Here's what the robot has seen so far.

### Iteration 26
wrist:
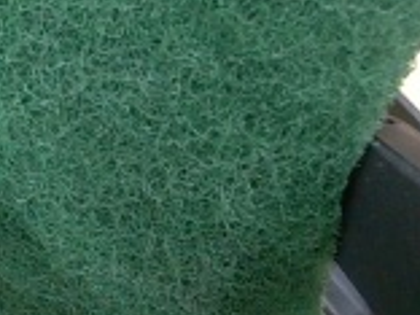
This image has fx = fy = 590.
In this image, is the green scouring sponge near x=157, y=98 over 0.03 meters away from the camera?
yep
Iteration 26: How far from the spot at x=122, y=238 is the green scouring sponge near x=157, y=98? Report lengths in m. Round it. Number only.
0.02

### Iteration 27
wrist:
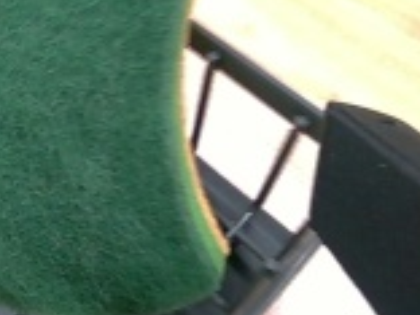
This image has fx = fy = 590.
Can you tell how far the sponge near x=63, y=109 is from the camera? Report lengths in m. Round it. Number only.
0.13
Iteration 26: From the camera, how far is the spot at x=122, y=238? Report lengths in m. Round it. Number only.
0.08
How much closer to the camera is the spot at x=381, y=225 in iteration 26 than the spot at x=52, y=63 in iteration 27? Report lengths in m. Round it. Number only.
0.05
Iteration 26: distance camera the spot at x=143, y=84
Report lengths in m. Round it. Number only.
0.07
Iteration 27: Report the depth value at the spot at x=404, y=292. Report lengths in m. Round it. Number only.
0.08
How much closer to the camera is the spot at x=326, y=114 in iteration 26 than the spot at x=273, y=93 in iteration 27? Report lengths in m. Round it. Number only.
0.07
